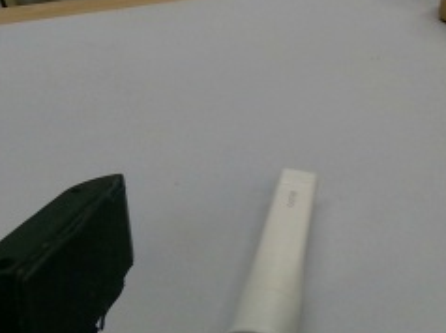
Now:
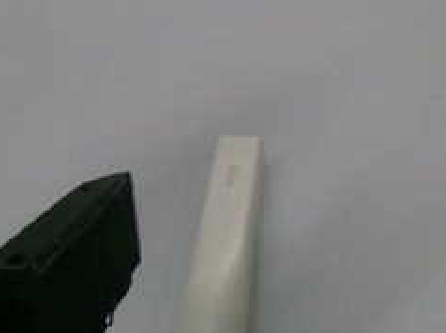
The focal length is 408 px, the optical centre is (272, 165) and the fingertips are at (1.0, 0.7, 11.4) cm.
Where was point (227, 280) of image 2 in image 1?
[284, 276]
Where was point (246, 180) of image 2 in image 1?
[304, 203]
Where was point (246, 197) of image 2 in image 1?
[304, 217]
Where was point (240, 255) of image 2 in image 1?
[298, 259]
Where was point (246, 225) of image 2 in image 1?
[303, 238]
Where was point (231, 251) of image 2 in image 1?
[290, 255]
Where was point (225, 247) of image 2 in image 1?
[285, 252]
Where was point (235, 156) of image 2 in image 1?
[295, 185]
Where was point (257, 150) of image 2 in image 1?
[314, 183]
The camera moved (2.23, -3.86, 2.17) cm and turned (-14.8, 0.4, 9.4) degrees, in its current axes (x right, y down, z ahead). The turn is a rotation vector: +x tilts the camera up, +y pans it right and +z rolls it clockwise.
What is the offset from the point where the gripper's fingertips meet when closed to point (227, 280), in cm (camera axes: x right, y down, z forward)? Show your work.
In image 1: (284, 276)
Lens distortion: small
Without the rotation = (284, 276) rotated by (14.8, -0.4, -9.4) degrees = (290, 165)
Disparity in y = 165 - 280 = -115 px
Pixels from centre = 165 - 165 = 0 px
Depth = (focal length * move down - pixels from centre * move ahead) / disparity = (408 * (-3.86) - 0 * 2.17) / (-115) = (-1574.88 - 0) / (-115) = -1574.88 / (-115) = 13.7 cm
Right of the camera = (x - centre x) * depth / focal length = (227 - 272) * 13.7 / 408 = -1.5 cm
Down from the camera = (y - centre y) * depth / focal length = (280 - 165) * 13.7 / 408 = 3.9 cm
From the fingertips = (right, down, depth) - fingertips = (-1.5, 3.9, 13.7) - (1.0, 0.7, 11.4) = (-2.5, 3.2, 2.3) cm
Is that point where the fingertips would close? no
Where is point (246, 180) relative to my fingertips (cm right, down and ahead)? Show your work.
In image 1: (304, 203)
Lens distortion: small
Without the rotation = (304, 203) rotated by (14.8, -0.4, -9.4) degrees = (299, 92)
Disparity in y = 92 - 180 = -88 px
Pixels from centre = 92 - 165 = -73 px
Depth = (focal length * move down - pixels from centre * move ahead) / disparity = (408 * (-3.86) - (-73) * 2.17) / (-88) = (-1574.88 - (-158.41)) / (-88) = -1416.47 / (-88) = 16.1 cm
Right of the camera = (x - centre x) * depth / focal length = (246 - 272) * 16.1 / 408 = -1.0 cm
Down from the camera = (y - centre y) * depth / focal length = (180 - 165) * 16.1 / 408 = 0.6 cm
From the fingertips = (right, down, depth) - fingertips = (-1.0, 0.6, 16.1) - (1.0, 0.7, 11.4) = (-2.0, -0.1, 4.7) cm
Is that point where the fingertips would close? no
